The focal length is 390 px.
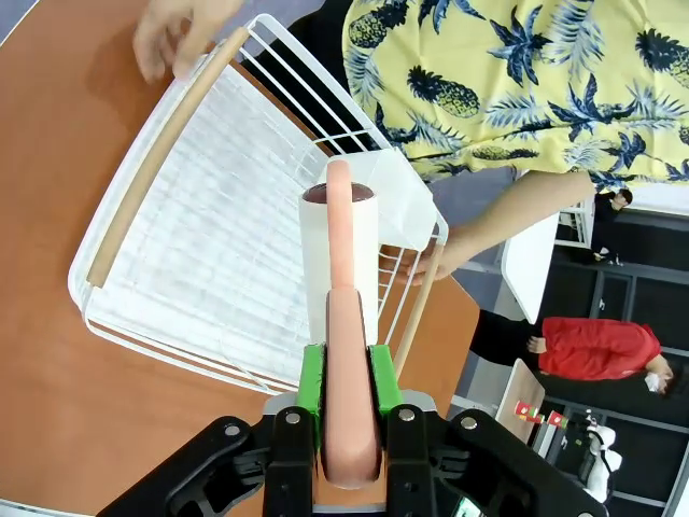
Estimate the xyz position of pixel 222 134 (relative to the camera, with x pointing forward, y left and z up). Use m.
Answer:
(0.437, 0.147, 0.156)

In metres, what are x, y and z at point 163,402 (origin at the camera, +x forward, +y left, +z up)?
(0.416, 0.218, -0.166)

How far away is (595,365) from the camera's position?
1.837 m

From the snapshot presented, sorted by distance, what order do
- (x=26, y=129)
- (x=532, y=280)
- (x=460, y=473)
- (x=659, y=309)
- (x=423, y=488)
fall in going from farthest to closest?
(x=659, y=309) > (x=532, y=280) > (x=26, y=129) > (x=460, y=473) > (x=423, y=488)

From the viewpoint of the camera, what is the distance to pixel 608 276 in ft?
14.305

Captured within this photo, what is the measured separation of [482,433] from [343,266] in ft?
0.289

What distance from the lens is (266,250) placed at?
20.07 inches

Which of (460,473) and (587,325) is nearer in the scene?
(460,473)

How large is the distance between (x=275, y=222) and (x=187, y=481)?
45.4 centimetres

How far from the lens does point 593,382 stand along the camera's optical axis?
3.627 metres

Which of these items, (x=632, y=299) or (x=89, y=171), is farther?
(x=632, y=299)

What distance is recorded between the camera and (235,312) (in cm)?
48.4

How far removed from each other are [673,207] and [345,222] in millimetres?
5450

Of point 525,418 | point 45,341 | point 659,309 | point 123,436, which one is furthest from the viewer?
point 659,309

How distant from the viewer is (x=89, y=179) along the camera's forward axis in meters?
0.329

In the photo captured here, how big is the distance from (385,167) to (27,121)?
0.404 m

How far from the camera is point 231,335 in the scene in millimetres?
483

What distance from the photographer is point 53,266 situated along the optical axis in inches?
12.20

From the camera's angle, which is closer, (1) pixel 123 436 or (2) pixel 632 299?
(1) pixel 123 436

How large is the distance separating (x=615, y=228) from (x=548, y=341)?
145.71 inches

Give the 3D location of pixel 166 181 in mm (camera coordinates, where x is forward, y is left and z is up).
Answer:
(394, 196, 91)

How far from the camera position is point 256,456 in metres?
0.093

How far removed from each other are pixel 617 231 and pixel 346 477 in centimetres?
579.7
